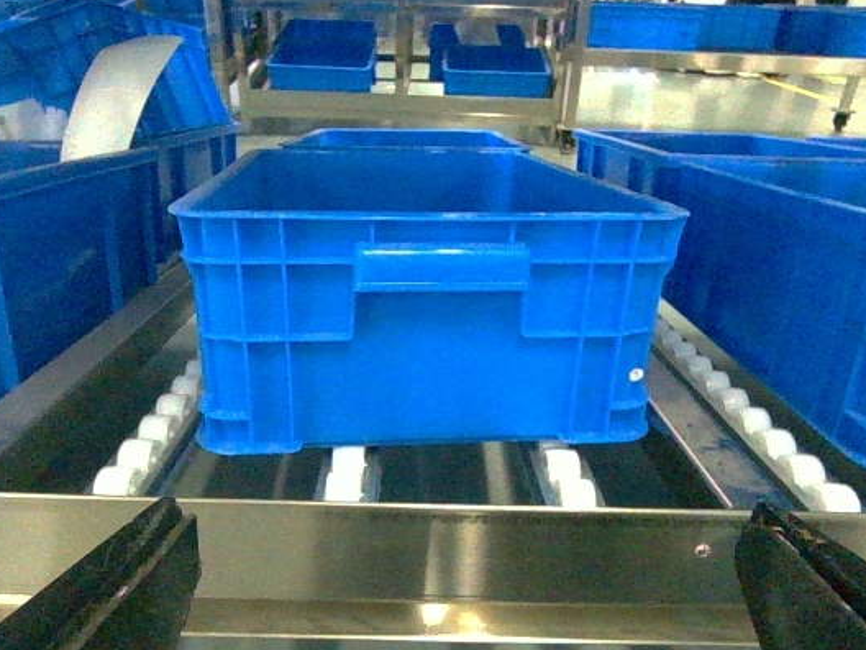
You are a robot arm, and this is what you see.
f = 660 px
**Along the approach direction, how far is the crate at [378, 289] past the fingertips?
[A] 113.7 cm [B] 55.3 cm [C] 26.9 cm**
[C]

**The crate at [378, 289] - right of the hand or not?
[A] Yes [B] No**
[B]

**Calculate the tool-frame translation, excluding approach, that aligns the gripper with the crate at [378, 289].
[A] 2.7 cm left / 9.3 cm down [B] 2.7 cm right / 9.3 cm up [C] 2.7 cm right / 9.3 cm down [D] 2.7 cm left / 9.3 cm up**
[A]

